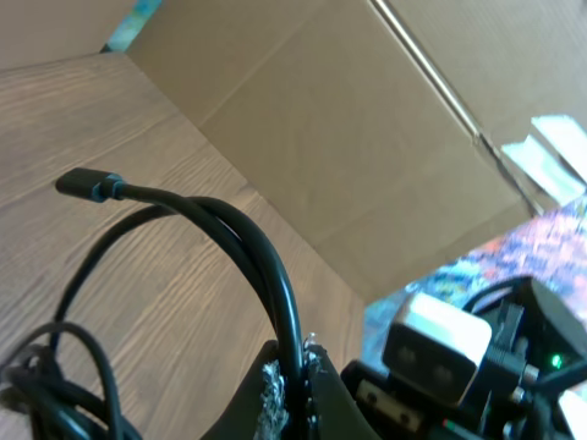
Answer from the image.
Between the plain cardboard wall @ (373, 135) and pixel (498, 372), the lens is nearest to pixel (498, 372).
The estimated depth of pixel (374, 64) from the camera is thirty inches.
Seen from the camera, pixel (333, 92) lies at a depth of thirty-one inches.
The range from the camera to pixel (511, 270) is thirty-six inches.
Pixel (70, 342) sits seventeen inches from the camera.
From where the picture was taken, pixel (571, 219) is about thirty-three inches away.
